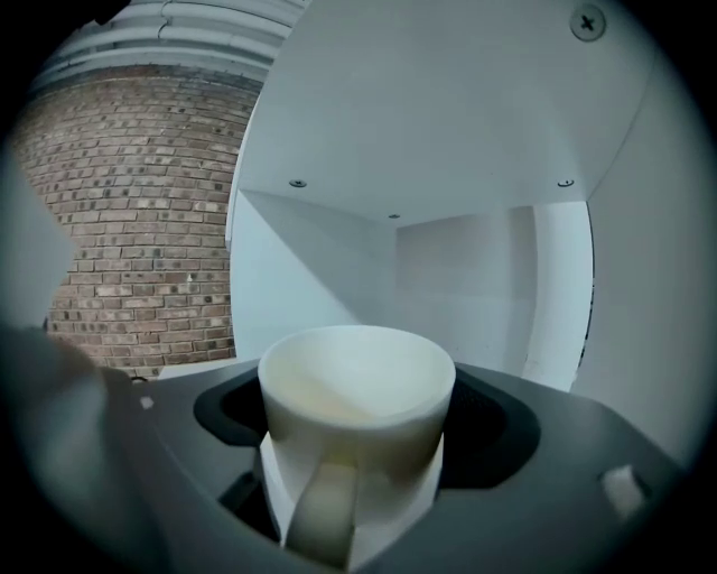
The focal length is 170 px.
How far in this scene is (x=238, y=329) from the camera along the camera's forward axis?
5.29 inches

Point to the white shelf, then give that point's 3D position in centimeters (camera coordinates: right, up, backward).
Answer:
(449, 280), at (15.8, 0.3, -27.7)

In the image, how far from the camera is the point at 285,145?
0.275ft

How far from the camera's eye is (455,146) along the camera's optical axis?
8.1 cm

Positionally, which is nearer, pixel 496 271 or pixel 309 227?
pixel 309 227

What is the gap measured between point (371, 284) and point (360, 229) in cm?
7.8

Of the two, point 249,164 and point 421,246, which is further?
point 421,246

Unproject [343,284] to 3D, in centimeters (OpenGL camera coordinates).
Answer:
(-2.0, -0.2, -21.0)

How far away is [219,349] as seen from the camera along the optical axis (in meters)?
0.718

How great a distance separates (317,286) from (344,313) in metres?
0.052

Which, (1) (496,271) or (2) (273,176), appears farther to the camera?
(1) (496,271)

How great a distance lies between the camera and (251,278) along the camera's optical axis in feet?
0.466

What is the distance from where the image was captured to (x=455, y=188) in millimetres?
135

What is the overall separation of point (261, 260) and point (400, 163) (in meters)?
0.145

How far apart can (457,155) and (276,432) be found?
185 millimetres

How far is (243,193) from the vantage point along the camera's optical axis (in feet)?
0.424

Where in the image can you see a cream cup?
(356,386)

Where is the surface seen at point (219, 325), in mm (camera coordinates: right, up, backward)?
(-736, -225, -724)

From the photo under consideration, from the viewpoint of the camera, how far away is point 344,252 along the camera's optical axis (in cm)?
20.7
